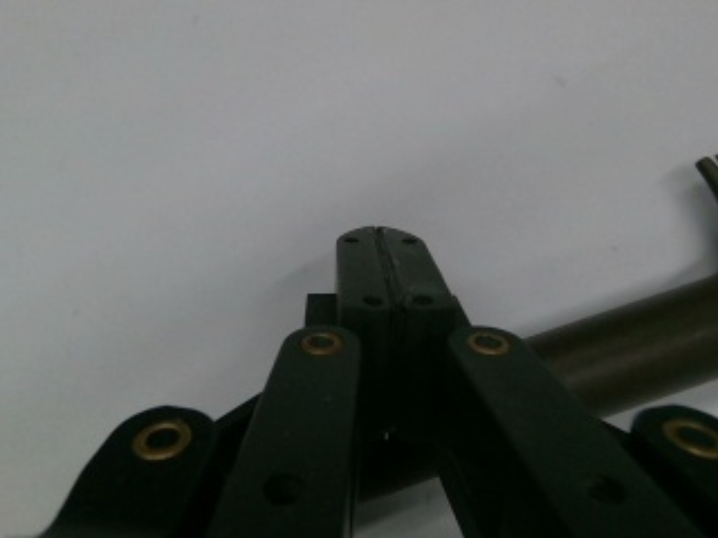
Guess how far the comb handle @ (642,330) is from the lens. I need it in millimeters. Depth: 85mm.
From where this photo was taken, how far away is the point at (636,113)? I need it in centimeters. It's about 12.4cm away.
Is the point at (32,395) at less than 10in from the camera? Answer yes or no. yes
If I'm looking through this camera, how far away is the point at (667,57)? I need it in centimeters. I'd say 12.9cm.
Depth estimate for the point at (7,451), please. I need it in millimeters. Depth: 102mm.
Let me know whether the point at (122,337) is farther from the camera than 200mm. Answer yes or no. no
